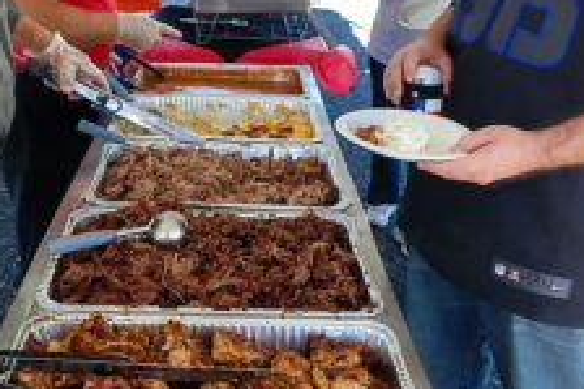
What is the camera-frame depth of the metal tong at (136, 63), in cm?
384.0
